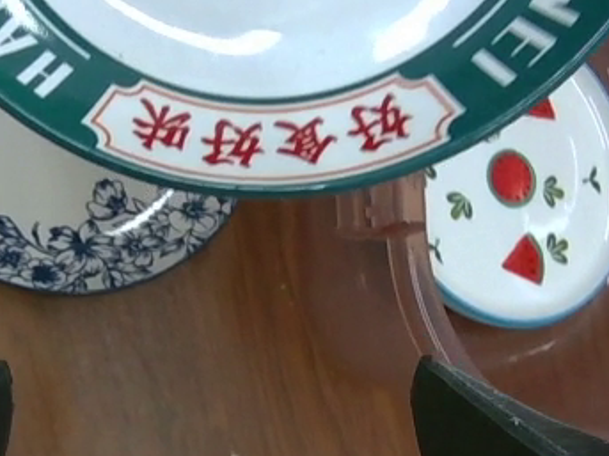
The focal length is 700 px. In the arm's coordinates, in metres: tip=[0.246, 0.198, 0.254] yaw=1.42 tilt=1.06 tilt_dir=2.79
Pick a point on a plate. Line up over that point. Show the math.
Plate: pixel (251, 23)
Spot straight below the gripper: (64, 387)
Error right in the image ≈ 0.015 m
Error up in the image ≈ 0.090 m
Image right, in the arm's axes = (cos(yaw), sin(yaw)) = (cos(1.42), sin(1.42)) = (0.150, 0.989)
Image up, in the arm's axes = (-sin(yaw), cos(yaw)) = (-0.989, 0.150)
Move = error right × image right + error up × image up = 0.015 × (0.150, 0.989) + 0.090 × (-0.989, 0.150) = (-0.087, 0.028) m
Target = tip + move = (0.246, 0.198) + (-0.087, 0.028) = (0.159, 0.226) m
Distance to move = √((-0.087)² + 0.028²) = 0.091 m
Lined up before the move (within 0.02 m)? 0.091 ≥ 0.02, so no
